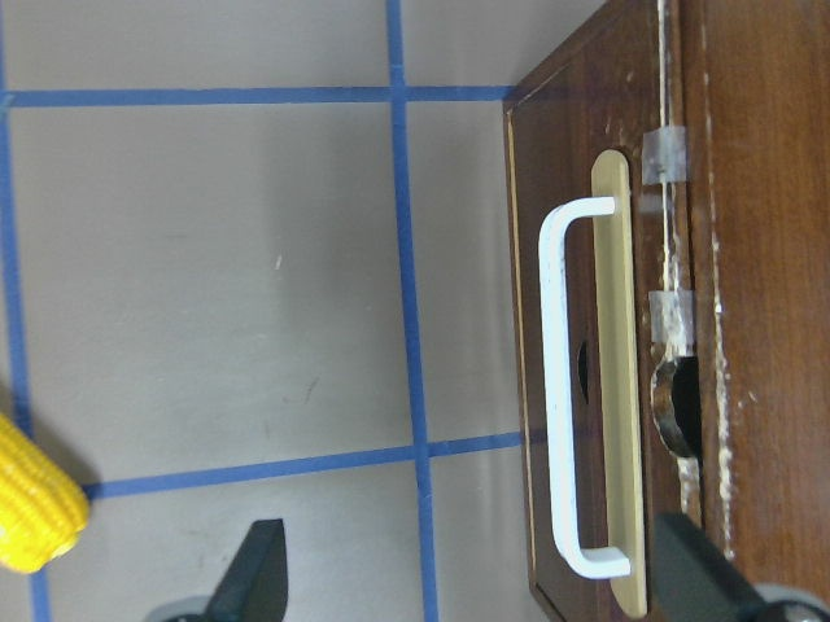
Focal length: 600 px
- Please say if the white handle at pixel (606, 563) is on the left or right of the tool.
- Right
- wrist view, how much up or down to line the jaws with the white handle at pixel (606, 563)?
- 0.059 m down
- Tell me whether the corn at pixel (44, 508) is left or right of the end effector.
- Left
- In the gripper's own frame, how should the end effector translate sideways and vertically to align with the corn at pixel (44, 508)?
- 0.220 m left and 0.069 m down
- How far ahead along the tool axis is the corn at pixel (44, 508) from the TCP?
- About 0.162 m
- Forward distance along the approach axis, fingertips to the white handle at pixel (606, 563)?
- About 0.089 m
